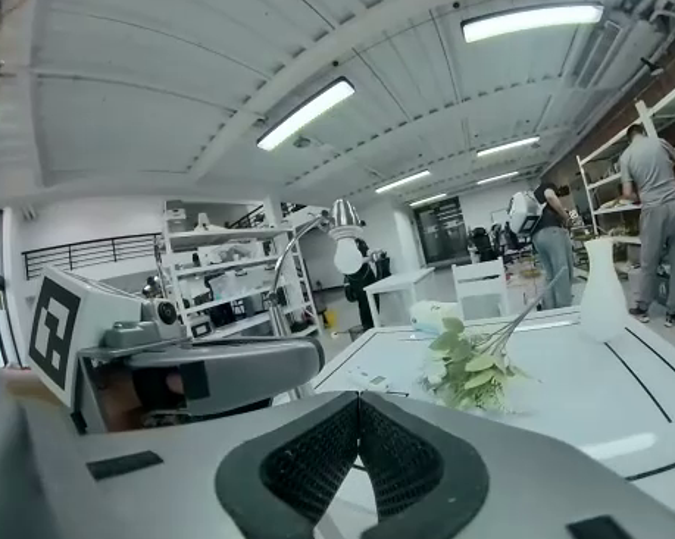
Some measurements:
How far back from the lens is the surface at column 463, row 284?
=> 1.47 metres
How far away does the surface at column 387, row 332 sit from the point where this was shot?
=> 0.74 metres
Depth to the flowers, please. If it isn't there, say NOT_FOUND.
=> 0.24 metres
